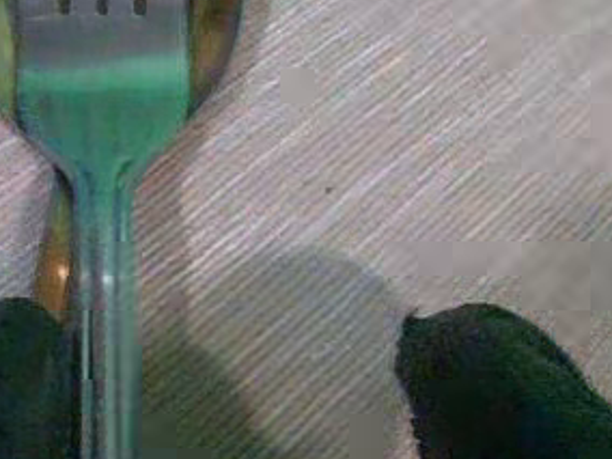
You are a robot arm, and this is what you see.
<question>Report the depth value at the point at (106, 294). Measure in cm.</question>
<answer>11.1cm</answer>
<question>Depth difference? the shiny steel fork at (102, 82) vs. the point at (563, 449). Measure in cm.</question>
<answer>4.9cm</answer>
<question>Please tell me whether the point at (406, 341) or the point at (197, 95) is farther from the camera.</question>
<answer>the point at (197, 95)</answer>
<question>I'd like to know the distance between the point at (563, 449) and the shiny steel fork at (102, 82). Measure in cm.</question>
<answer>8.0cm</answer>
<question>Tell me the distance from the viewpoint to the point at (223, 300). Measure in cm.</question>
<answer>11.4cm</answer>
<question>In this picture, how far from the camera is the point at (281, 123)? Measure in cm.</question>
<answer>13.0cm</answer>
<question>Give me the depth of the point at (552, 251). Measure in cm.</question>
<answer>13.0cm</answer>
